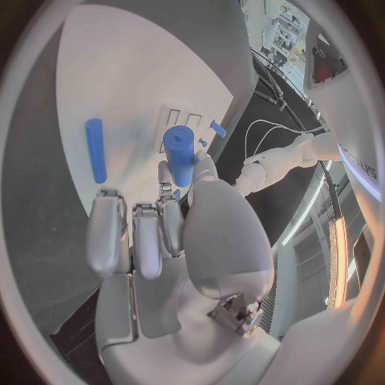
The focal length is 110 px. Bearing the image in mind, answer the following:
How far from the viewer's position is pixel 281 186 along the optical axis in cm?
77.4

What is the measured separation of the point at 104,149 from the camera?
88 mm

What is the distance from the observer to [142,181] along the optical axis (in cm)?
17.7

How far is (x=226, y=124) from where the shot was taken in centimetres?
39.3

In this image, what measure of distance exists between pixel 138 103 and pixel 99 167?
0.210 feet

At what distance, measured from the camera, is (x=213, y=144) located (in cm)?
43.2

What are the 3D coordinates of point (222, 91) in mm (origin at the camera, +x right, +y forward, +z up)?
(81, 208, 190)

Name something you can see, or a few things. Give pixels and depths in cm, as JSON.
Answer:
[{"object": "blue peg", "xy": [95, 148], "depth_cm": 6.7}]

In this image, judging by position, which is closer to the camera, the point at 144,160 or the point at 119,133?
the point at 119,133

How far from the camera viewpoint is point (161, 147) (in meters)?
0.148

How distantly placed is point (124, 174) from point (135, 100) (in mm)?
78

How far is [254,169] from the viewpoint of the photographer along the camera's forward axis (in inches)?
13.46

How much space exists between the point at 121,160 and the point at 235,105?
422 mm

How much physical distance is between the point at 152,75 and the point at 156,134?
65 millimetres

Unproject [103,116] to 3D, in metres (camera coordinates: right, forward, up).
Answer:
(-0.074, 0.068, 0.052)

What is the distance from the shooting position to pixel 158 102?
0.108m

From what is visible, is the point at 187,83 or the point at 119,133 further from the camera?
the point at 187,83
